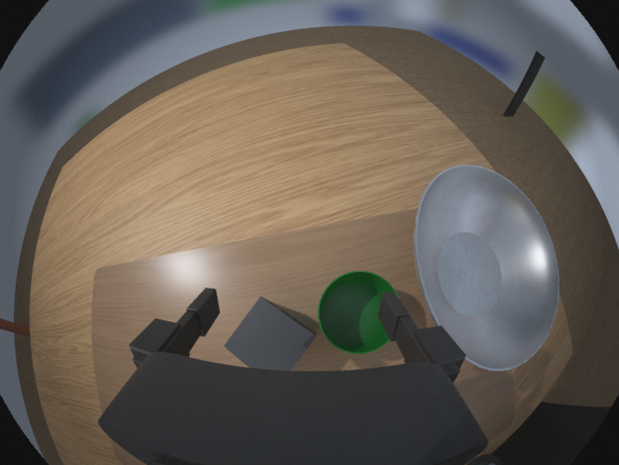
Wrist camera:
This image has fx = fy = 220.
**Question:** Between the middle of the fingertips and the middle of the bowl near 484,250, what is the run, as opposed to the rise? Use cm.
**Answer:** 23.2

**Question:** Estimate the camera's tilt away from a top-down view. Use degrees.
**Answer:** 25

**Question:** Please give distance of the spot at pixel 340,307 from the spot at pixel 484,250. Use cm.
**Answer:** 23.4

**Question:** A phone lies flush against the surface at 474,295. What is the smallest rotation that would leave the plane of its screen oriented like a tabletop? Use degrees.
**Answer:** 0

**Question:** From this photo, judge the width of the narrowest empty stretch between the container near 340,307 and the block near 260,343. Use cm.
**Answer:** 0.6

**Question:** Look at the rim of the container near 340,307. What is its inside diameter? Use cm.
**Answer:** 7.7

